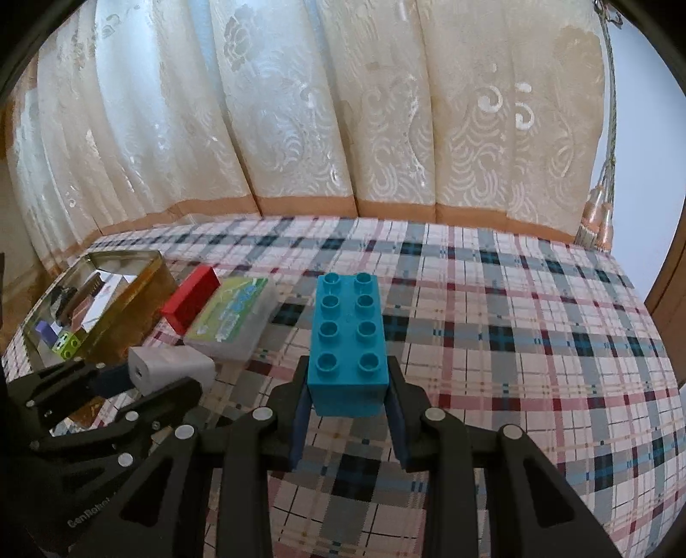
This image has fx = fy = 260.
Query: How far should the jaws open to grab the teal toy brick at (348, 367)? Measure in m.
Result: Roughly 0.031 meters.
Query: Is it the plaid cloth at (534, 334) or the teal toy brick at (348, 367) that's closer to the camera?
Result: It looks like the teal toy brick is nearer.
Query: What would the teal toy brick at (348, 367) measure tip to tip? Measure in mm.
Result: 69 millimeters or so.
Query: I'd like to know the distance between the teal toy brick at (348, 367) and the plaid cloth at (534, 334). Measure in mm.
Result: Around 163 millimeters, point to point.
